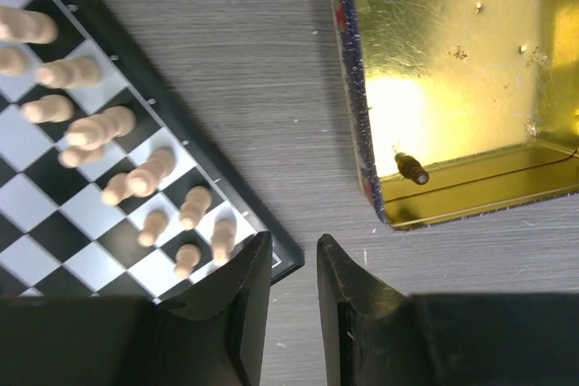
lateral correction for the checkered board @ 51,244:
left
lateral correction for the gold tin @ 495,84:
right
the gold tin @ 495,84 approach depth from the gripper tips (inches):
5.2
